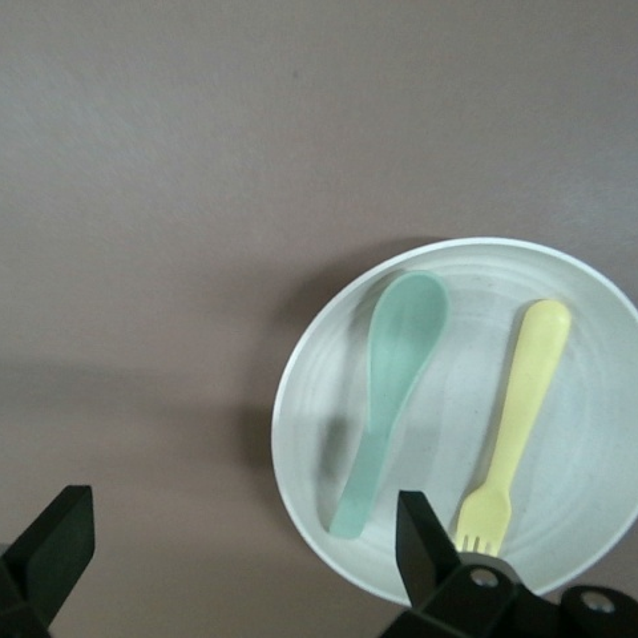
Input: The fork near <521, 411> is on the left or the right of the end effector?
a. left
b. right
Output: b. right
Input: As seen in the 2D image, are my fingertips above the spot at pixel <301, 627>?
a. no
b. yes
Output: b. yes
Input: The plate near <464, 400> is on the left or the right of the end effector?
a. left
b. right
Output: b. right
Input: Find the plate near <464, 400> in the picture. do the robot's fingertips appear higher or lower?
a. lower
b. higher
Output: a. lower
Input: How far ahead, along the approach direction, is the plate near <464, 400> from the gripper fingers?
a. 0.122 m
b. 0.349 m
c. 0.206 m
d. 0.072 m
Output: a. 0.122 m
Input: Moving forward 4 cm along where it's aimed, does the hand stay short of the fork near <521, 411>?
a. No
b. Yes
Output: b. Yes
